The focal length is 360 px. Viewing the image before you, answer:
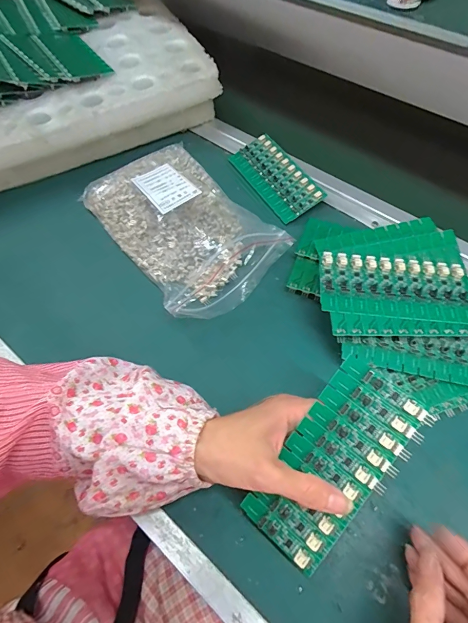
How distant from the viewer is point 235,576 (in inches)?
10.94

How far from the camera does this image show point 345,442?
253mm

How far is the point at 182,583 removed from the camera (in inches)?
15.40

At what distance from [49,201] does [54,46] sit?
1.012ft

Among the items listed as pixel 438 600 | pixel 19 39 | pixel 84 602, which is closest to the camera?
pixel 438 600

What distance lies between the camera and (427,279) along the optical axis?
0.334 m

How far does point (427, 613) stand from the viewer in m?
0.215

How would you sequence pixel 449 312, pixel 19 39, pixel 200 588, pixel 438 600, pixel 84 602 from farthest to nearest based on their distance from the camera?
1. pixel 19 39
2. pixel 84 602
3. pixel 449 312
4. pixel 200 588
5. pixel 438 600

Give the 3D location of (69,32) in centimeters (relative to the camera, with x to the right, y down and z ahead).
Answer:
(-25.7, -43.7, 54.7)

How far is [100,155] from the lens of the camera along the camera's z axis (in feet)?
1.627

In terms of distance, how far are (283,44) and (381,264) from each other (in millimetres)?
429

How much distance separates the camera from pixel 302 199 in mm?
433

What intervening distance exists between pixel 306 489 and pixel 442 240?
0.278 metres

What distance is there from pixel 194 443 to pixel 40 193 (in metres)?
0.412

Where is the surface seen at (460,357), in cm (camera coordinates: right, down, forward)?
(20.5, 4.1, 31.8)

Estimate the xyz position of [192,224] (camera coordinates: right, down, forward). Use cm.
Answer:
(-5.0, -10.6, 43.1)

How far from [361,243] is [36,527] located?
1115 mm

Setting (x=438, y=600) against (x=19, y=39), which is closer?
(x=438, y=600)

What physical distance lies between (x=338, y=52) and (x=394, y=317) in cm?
48.6

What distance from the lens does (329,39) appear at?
535 millimetres

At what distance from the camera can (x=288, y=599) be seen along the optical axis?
0.268 metres

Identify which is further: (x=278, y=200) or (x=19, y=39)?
(x=19, y=39)

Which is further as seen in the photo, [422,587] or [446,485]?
[446,485]
